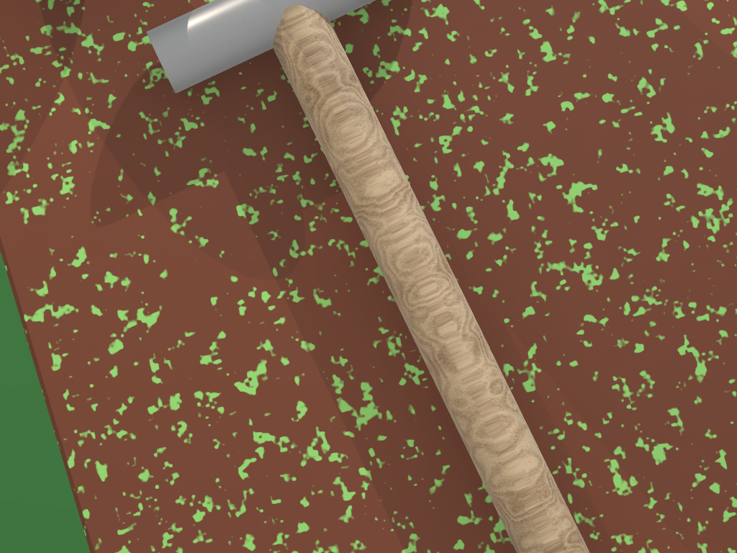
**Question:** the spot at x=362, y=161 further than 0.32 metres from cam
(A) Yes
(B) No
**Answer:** A

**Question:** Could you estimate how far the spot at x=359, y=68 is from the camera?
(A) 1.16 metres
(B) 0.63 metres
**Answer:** B

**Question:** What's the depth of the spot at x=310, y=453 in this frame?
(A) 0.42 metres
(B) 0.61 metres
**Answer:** B

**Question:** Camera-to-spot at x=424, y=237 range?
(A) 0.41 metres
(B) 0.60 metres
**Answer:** B

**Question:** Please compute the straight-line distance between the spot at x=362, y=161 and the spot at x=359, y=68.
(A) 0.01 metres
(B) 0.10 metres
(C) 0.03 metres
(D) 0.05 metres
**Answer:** D

